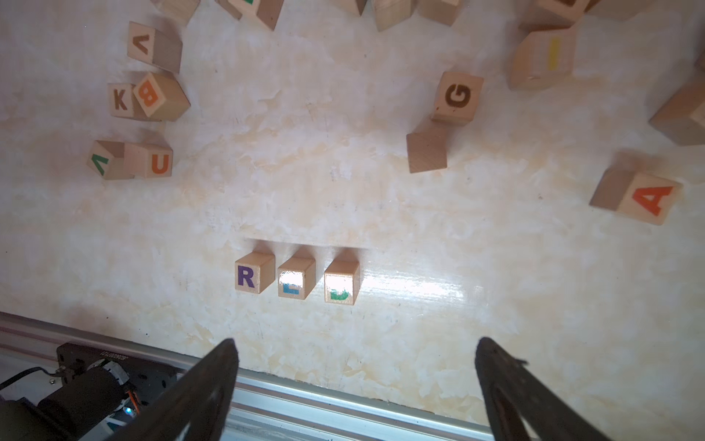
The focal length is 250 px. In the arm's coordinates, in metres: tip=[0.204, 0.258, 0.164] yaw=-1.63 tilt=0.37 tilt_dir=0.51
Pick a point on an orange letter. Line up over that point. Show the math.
Orange letter: at (148, 94)
Spot straight below the gripper: (387, 244)
Error right in the image ≈ -0.233 m
Error up in the image ≈ 0.134 m
Image right, in the arm's axes = (cos(yaw), sin(yaw)) = (cos(-1.63), sin(-1.63)) = (-0.059, -0.998)
Image up, in the arm's axes = (-sin(yaw), cos(yaw)) = (0.998, -0.059)
Move = error right * image right + error up * image up = -0.233 * (-0.059, -0.998) + 0.134 * (0.998, -0.059) = (0.147, 0.225) m
Goal = tip + move = (0.204, 0.258) + (0.147, 0.225) = (0.351, 0.483) m
Distance to move = sqrt(0.147^2 + 0.225^2) = 0.269 m
Already lined up (within 0.02 m)? 0.269 >= 0.02, so no
